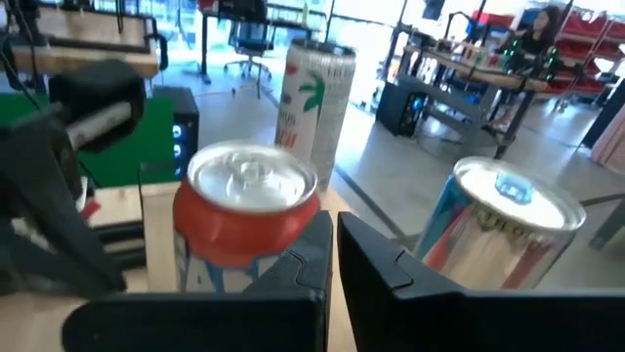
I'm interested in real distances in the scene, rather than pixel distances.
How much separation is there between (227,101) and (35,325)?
3278mm

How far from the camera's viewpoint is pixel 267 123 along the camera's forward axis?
3055mm

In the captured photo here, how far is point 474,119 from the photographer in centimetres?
292.1

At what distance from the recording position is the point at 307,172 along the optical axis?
14.4 cm

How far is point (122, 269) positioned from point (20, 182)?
0.993 ft

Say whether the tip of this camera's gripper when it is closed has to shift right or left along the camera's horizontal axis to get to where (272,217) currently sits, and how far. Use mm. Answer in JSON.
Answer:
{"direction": "left", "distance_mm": 25}

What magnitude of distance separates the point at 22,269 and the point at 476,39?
3.778 m

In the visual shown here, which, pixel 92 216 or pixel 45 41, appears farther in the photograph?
pixel 45 41

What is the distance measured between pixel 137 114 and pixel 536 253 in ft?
0.735

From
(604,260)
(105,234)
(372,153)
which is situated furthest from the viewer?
(372,153)

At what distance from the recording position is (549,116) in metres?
4.678

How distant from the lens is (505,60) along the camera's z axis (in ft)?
9.208

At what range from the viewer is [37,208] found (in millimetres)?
129

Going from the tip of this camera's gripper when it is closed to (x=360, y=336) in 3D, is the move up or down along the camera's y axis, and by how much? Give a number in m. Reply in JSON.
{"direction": "down", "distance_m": 0.022}

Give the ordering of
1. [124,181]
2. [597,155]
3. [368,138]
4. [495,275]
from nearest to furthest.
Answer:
[495,275] < [124,181] < [368,138] < [597,155]

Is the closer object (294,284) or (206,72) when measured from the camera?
(294,284)

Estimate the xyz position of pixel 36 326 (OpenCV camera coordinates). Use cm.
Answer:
(-27.8, 15.4, 31.8)

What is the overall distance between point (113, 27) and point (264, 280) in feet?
6.373

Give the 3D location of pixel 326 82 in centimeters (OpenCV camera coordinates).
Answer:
(1.1, -6.8, 23.8)

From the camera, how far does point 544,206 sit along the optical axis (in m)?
0.128

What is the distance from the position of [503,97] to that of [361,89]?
1593 mm

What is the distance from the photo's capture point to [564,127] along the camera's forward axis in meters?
4.284

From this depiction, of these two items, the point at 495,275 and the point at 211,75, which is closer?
the point at 495,275

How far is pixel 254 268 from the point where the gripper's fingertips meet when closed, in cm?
3.8

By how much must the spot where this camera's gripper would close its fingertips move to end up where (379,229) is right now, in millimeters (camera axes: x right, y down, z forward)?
(403, 323, 1837)

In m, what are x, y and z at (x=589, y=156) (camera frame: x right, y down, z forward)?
(3.263, -0.190, 3.696)

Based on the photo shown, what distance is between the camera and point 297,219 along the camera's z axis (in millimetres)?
123
